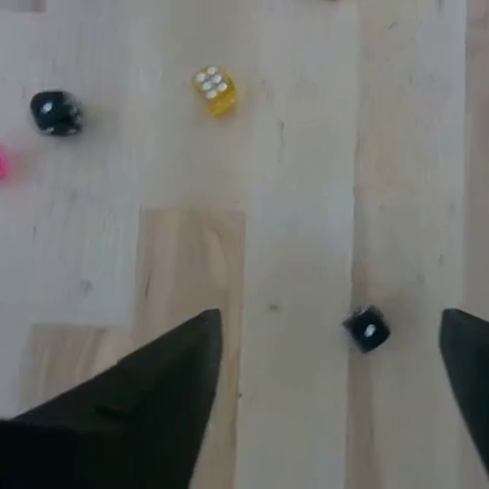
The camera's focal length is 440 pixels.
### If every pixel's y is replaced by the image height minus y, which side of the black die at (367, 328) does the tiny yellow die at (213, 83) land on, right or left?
left

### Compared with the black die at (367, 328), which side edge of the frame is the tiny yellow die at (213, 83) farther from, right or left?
right

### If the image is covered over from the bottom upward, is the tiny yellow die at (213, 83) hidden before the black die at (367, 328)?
no

